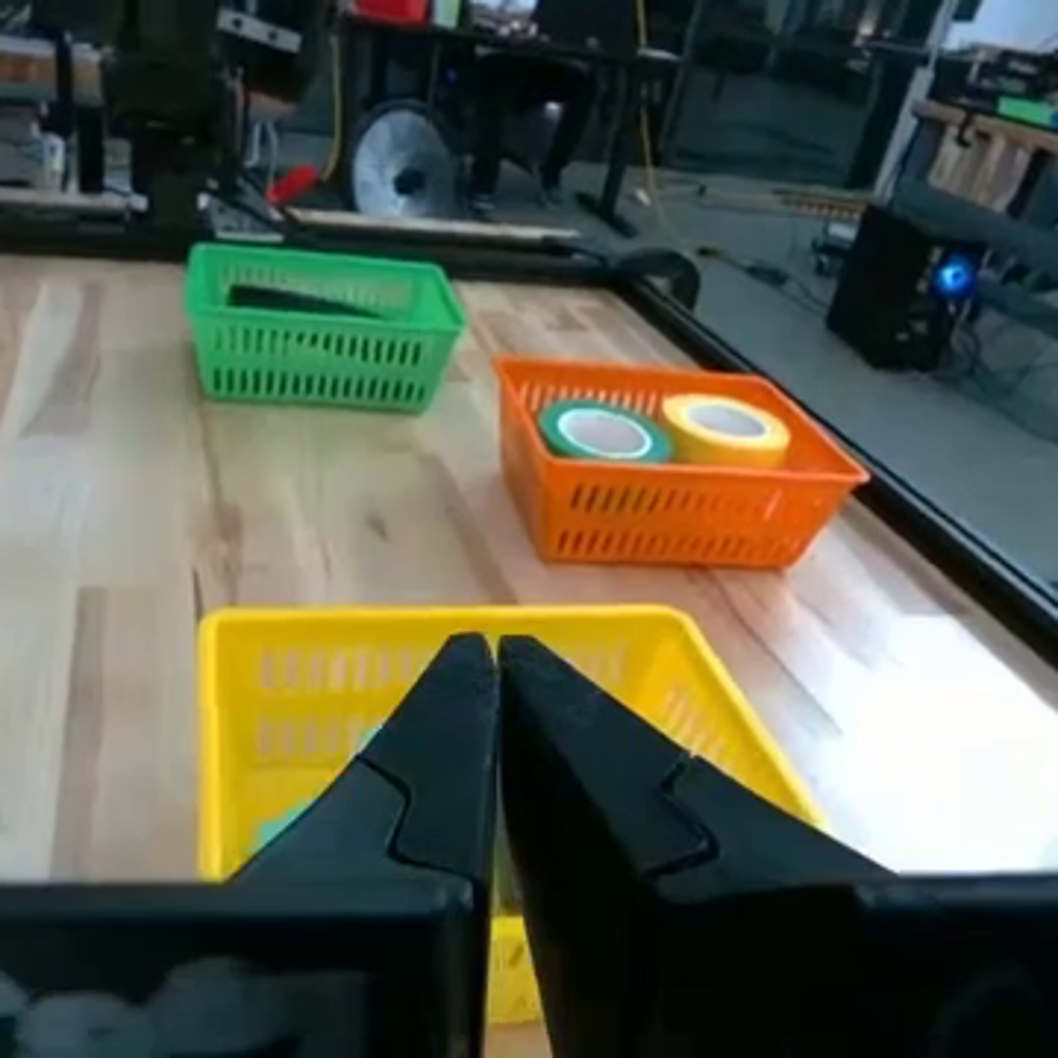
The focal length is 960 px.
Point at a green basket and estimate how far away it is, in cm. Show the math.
Location: (295, 357)
Edge pixels: (193, 319), (457, 339)
Apparent size = sqrt((457 - 193)^2 + (339 - 319)^2) = 265 px
True size ≈ 13.8 cm
Depth = focal length * true size / apparent size = 960 * 13.8 / 265 = 50.0 cm
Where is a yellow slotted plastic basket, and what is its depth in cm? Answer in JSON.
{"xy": [307, 671], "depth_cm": 28.8}
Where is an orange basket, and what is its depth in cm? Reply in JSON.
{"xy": [615, 512], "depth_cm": 41.2}
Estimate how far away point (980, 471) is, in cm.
272.9
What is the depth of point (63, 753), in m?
0.296
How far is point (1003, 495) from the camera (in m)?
2.614
